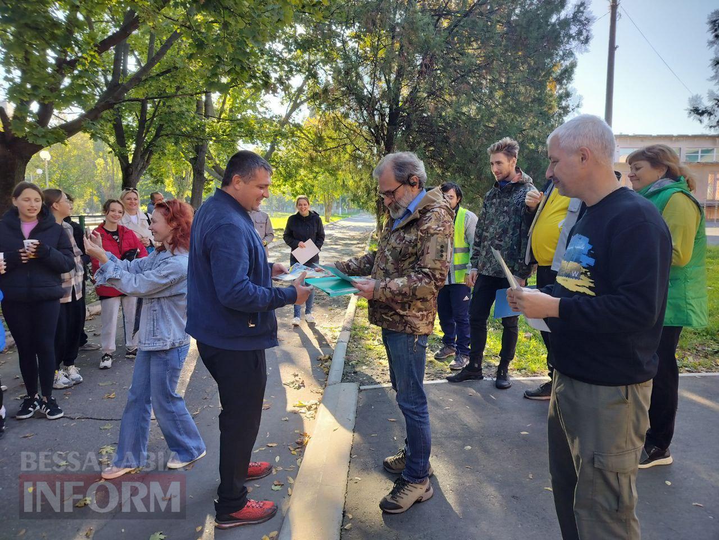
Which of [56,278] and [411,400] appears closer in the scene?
[411,400]

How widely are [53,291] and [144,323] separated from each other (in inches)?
62.7

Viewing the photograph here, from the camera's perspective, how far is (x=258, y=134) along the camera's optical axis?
15859 millimetres

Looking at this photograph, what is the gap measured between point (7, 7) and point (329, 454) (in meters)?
4.25

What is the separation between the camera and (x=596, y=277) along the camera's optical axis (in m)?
1.81

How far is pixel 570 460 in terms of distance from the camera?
6.82 feet

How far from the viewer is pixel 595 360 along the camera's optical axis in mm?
1819

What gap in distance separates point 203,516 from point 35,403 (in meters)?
2.56

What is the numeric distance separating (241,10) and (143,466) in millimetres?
4686

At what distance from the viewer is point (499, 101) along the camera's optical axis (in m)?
12.0

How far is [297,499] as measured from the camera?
301cm

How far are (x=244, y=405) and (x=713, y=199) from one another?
189 ft

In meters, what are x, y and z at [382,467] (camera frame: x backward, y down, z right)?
(-3.41, 1.47, 0.17)

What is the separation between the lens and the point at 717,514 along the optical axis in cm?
280

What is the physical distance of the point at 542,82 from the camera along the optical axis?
1230cm

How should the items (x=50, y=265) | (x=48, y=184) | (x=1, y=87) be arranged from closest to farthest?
(x=50, y=265)
(x=1, y=87)
(x=48, y=184)

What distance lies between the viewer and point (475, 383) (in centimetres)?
495

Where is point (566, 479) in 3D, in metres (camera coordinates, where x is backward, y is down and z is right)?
(-2.11, 0.97, 0.96)

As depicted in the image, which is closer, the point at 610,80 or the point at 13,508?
the point at 13,508

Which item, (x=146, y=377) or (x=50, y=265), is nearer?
(x=146, y=377)

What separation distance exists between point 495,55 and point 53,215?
10942 millimetres

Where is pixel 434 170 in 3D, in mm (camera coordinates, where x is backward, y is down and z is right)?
(-12516, -2729, 2064)

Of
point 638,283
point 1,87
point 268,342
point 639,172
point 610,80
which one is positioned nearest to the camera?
point 638,283
